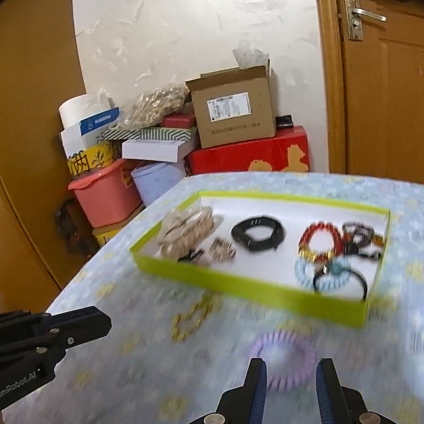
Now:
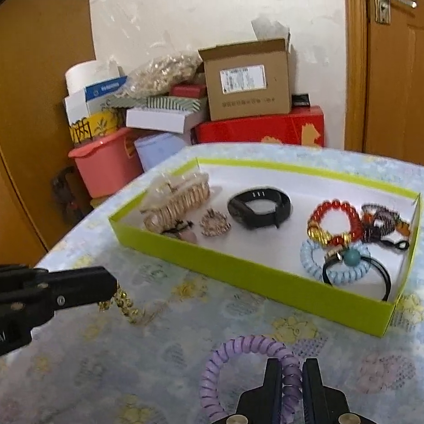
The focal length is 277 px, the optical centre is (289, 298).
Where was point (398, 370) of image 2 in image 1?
[376, 352]
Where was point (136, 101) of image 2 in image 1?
[130, 133]
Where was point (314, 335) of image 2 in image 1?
[310, 332]
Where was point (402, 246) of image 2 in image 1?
[375, 257]
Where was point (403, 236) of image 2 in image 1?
[378, 248]
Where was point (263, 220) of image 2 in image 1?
[262, 244]
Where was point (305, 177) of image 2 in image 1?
[294, 203]
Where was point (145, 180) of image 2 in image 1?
[150, 212]
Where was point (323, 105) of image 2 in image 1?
[306, 125]
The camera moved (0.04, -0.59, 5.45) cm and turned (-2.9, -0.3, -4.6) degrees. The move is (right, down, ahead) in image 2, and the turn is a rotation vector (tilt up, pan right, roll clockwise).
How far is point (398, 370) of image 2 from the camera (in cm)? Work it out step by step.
Match in image 1: (376, 352)
Lens distortion: too large to triangulate
Depth ≈ 15.2 cm
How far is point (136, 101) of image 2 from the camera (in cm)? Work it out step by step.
Match in image 1: (130, 133)
Lens distortion: too large to triangulate
Depth ≈ 56.4 cm
